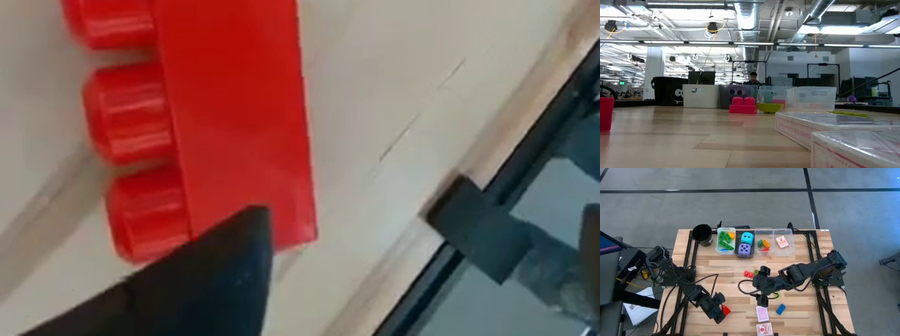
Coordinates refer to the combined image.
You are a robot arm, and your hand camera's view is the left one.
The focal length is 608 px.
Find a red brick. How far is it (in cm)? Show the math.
Position in the image: (212, 79)
Edge pixels: (85, 104), (303, 83)
Size in pixels = sqrt((303 - 85)^2 + (104 - 83)^2) = 219 px
Actual size ≈ 5.7 cm
Distance from the camera = focal length * actual size / size in pixels = 608 * 5.7 / 219 = 15.8 cm
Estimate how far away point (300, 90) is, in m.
0.174
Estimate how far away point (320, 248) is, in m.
0.230
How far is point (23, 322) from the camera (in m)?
0.185
